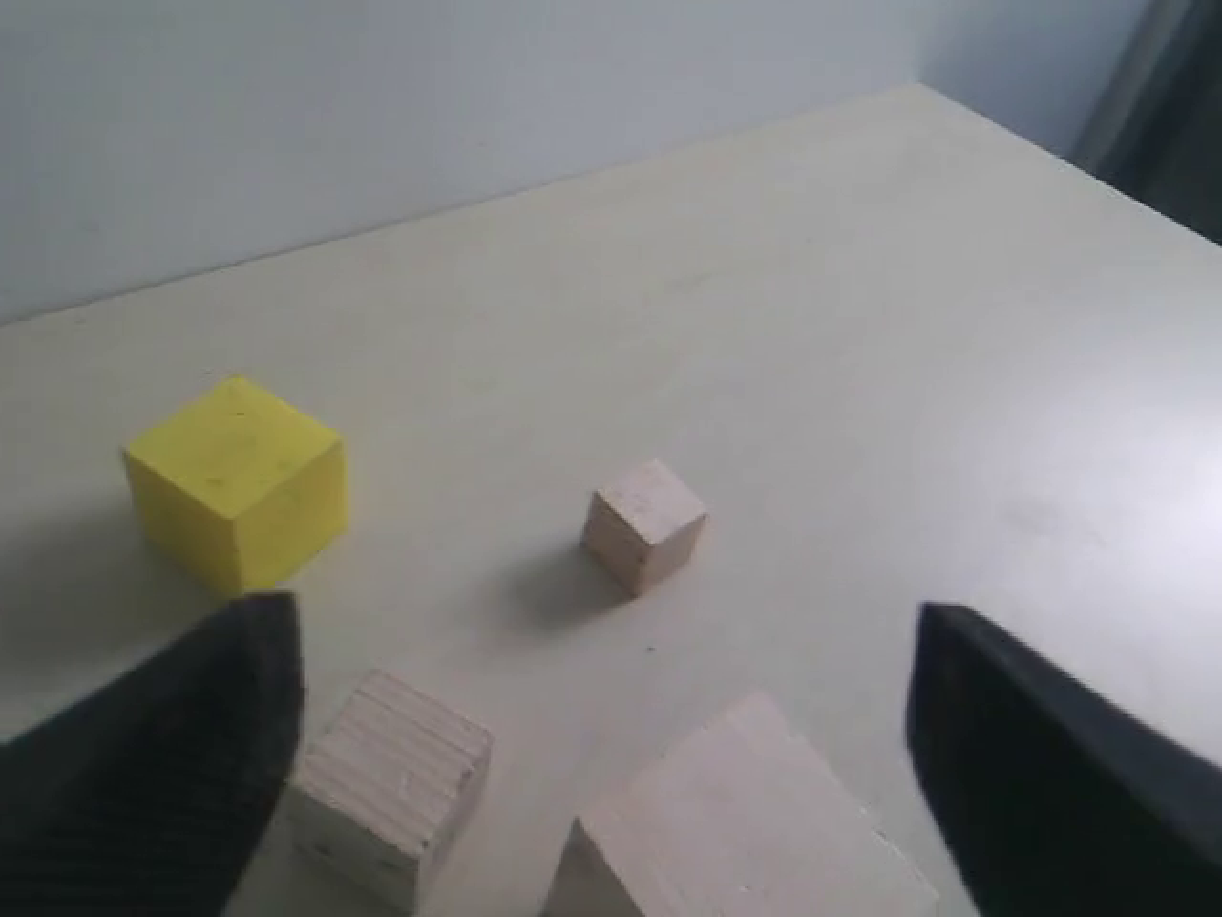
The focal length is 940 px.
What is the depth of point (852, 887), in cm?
28.0
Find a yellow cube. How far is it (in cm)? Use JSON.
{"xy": [235, 482], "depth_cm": 36.7}
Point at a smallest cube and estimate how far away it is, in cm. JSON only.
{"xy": [646, 520], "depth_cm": 42.0}
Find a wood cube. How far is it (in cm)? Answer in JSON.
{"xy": [384, 793], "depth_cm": 30.3}
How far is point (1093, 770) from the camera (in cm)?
8.1
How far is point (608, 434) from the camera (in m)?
0.512
